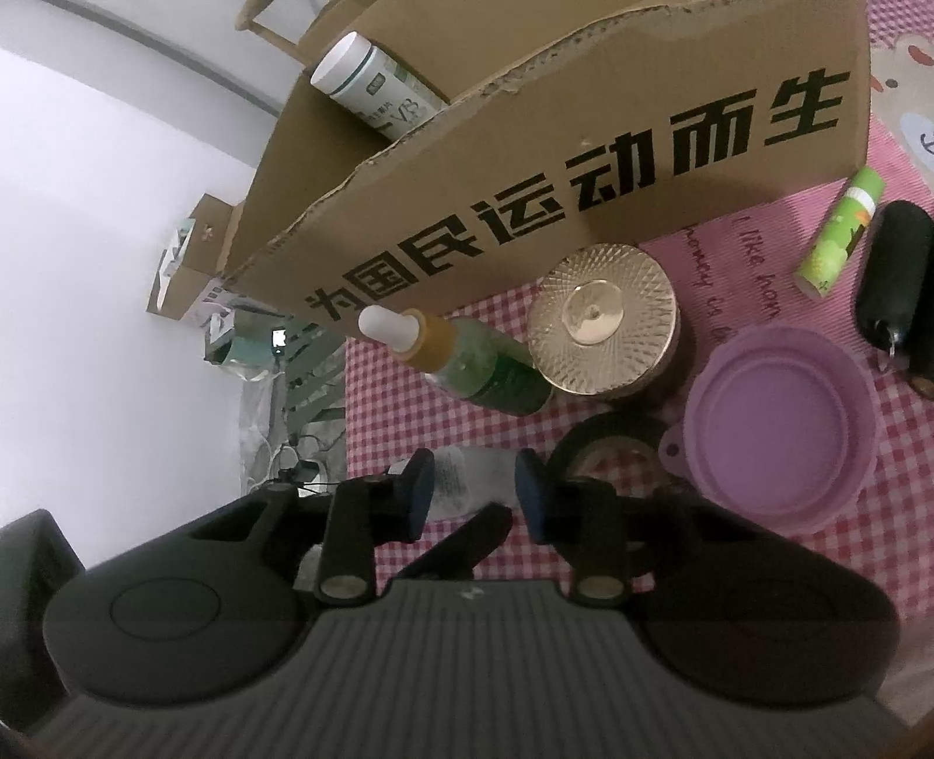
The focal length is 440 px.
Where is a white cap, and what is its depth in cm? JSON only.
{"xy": [397, 330], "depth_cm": 14.1}
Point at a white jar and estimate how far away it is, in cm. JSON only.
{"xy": [355, 75], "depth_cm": 25.2}
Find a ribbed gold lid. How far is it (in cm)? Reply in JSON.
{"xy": [605, 312], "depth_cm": 14.5}
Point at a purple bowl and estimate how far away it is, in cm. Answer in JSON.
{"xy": [776, 436], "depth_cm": 12.9}
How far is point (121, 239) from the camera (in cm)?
120.8
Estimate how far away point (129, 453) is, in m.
1.121
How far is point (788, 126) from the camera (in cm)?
10.8
